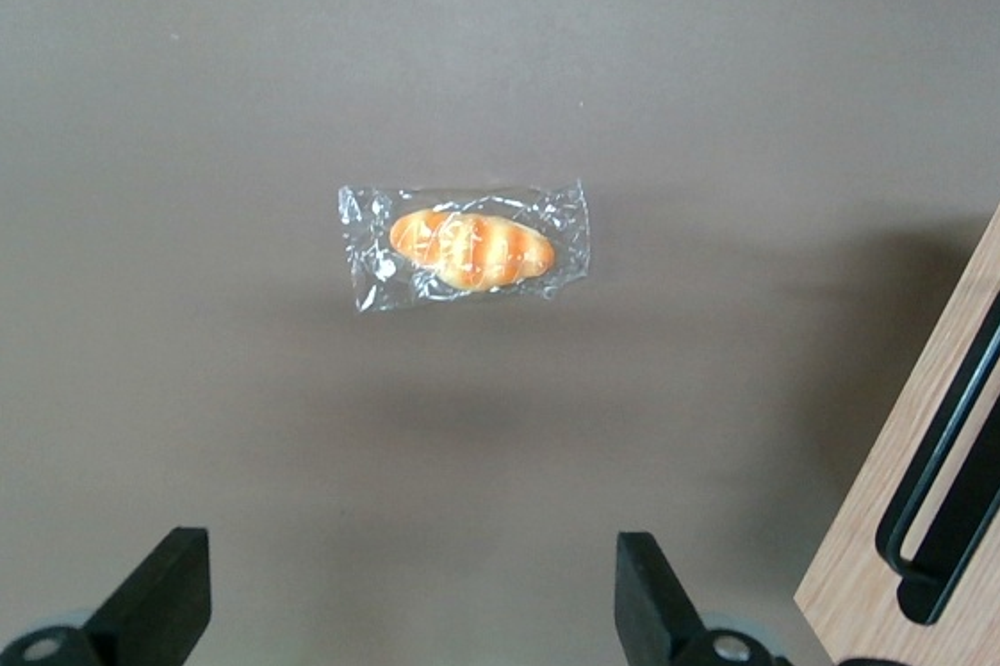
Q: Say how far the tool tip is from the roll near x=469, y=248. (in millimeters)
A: The fingertips are 399 mm from the roll near x=469, y=248.
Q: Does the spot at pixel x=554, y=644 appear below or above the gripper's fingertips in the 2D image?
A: In the 2D image, the spot at pixel x=554, y=644 is below the gripper's fingertips.
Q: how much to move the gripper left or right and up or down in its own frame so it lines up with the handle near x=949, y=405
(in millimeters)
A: The alignment correction needed for the handle near x=949, y=405 in the gripper frame is 258 mm to the right and 37 mm down.
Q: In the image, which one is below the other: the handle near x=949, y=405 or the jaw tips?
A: The jaw tips appear below the handle near x=949, y=405 in the image.
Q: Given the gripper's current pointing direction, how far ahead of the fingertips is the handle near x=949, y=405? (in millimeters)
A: Looks like 175 mm.
